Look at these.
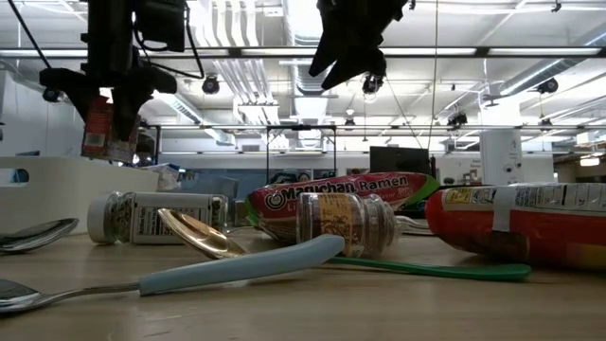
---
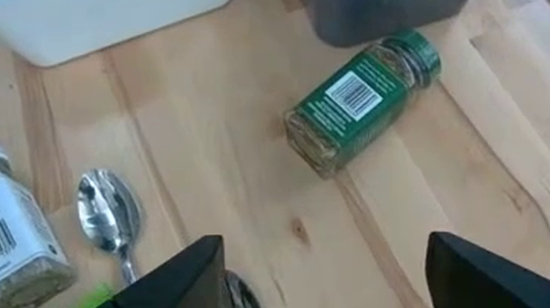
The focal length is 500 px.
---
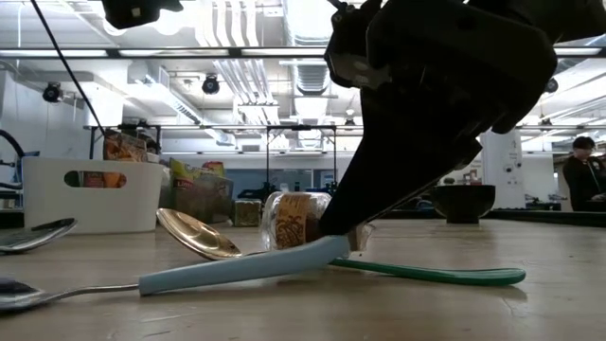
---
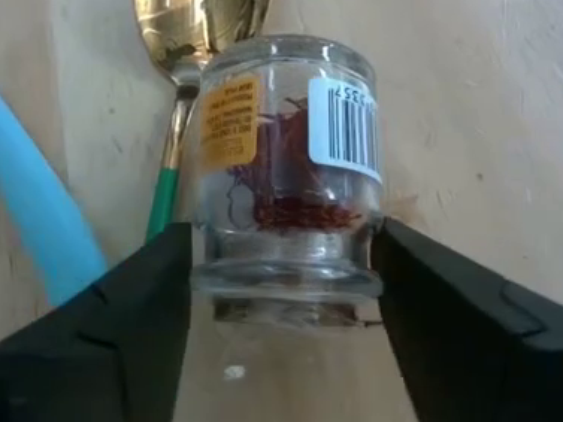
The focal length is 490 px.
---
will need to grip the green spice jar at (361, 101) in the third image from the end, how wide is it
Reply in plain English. The width across the green spice jar at (361, 101) in the third image from the end works out to 47 millimeters.
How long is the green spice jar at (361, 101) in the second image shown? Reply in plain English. The overall length of the green spice jar at (361, 101) in the second image shown works out to 113 millimeters.
